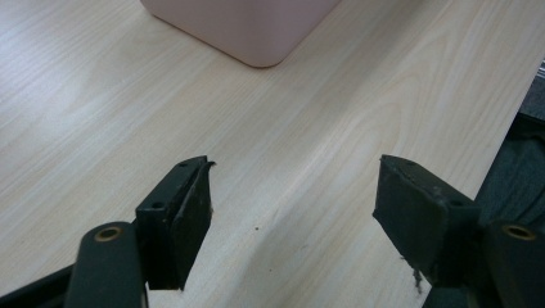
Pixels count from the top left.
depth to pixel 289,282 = 135 mm
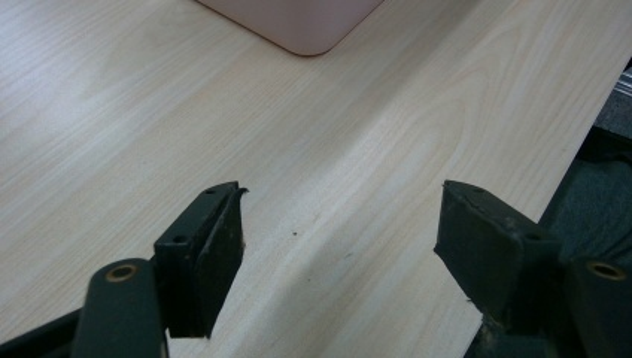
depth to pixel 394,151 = 168 mm
